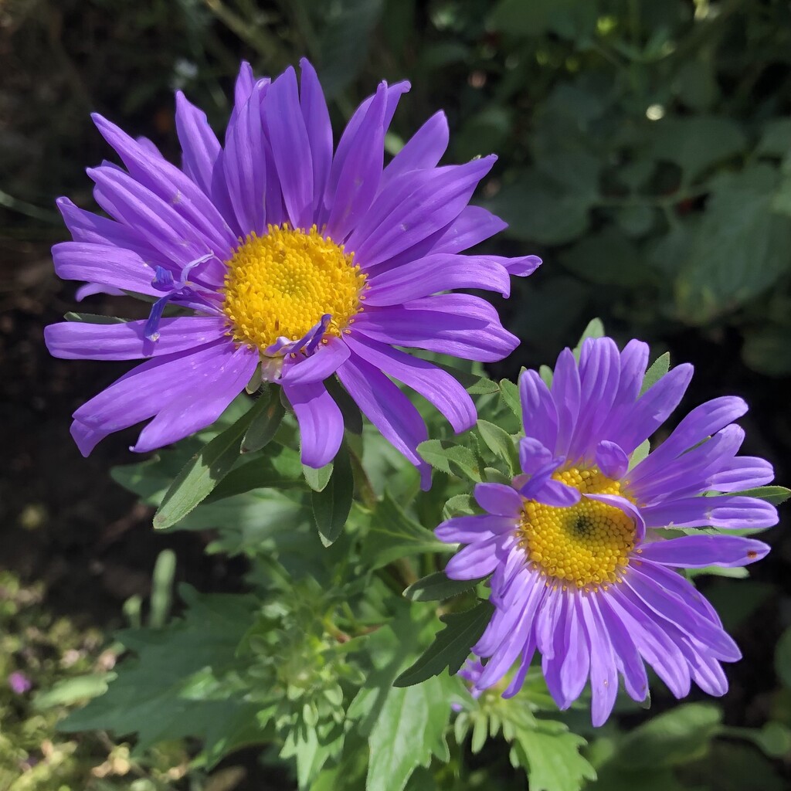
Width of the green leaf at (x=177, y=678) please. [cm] 3.0
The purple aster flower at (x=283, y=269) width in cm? 7.4
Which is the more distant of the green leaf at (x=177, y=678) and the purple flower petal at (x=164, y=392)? green leaf
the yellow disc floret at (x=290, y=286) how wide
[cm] 2.3
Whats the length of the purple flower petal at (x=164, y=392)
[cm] 2.9
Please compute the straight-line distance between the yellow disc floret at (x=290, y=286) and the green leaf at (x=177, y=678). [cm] 8.8
